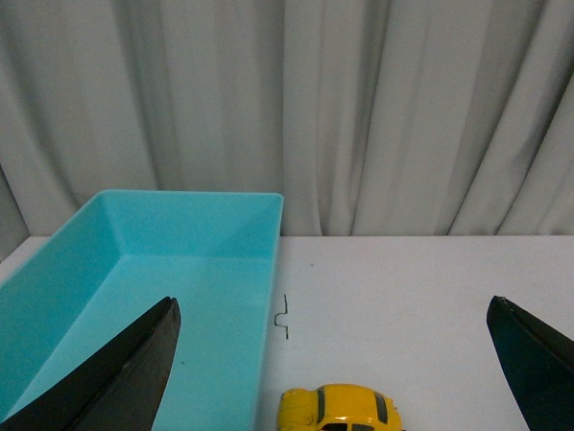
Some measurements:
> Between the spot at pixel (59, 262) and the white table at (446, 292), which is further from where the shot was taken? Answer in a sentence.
The white table at (446, 292) sits farther back.
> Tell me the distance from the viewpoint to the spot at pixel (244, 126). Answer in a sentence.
I'd estimate 19.4 in.
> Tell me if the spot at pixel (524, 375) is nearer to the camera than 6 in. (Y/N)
Y
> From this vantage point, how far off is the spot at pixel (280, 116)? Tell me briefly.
Approximately 19.4 in.
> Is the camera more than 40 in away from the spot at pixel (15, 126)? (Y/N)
N
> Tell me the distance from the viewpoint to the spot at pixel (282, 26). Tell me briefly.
Depth: 17.0 in.
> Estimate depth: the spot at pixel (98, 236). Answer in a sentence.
The camera is 19.4 in from the spot at pixel (98, 236).
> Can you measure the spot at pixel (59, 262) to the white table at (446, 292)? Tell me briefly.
Approximately 18.3 in.
